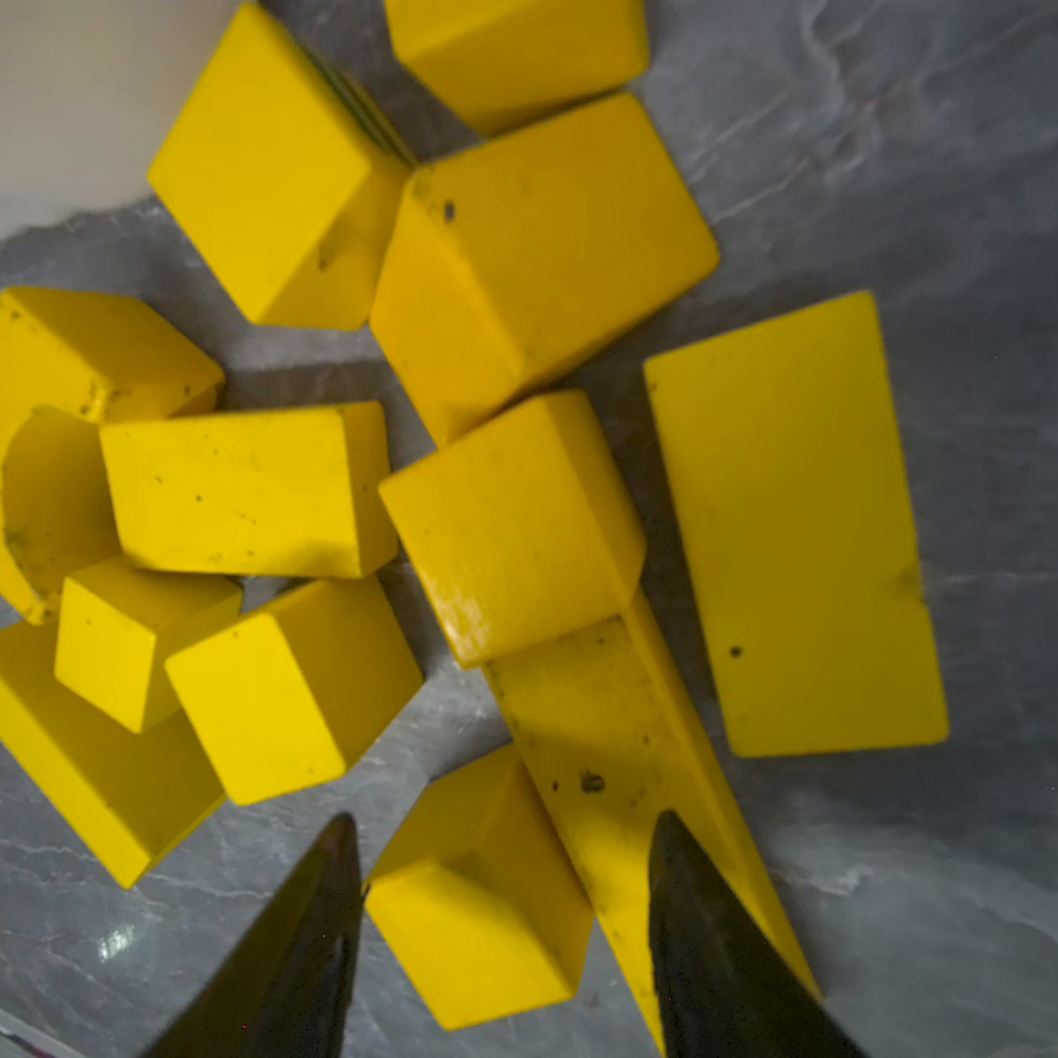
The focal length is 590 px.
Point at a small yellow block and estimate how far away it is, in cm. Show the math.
Pixel: (479, 909)
Opposite edges: (388, 944), (567, 858)
Span in the image = √((567 - 388)² + (944 - 858)²) = 199 px
Physical span ≈ 3.6 cm
Distance = focal length × physical span / span in the image = 590 × 3.6 / 199 = 10.7 cm
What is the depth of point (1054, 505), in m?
0.087
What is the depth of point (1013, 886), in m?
0.100
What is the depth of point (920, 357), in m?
0.088
